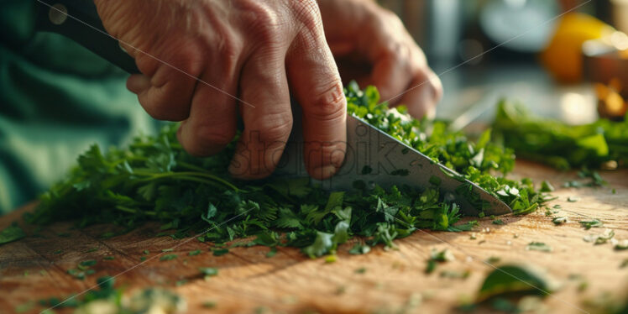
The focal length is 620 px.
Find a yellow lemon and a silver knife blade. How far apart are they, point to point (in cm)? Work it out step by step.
Yellow lemon: pixel (572, 45), depth ≈ 63.9 cm
Silver knife blade: pixel (388, 168), depth ≈ 30.2 cm
Difference in the image plane ≈ 25.9 cm
Depth difference = 63.9 - 30.2 = 33.7 cm
Total distance = sqrt(difference in the image plane^2 + depth difference^2) = sqrt(25.9^2 + 33.7^2) = 42.5 cm
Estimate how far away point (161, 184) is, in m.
0.31
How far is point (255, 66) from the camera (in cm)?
26.7
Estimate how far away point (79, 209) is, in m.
0.32
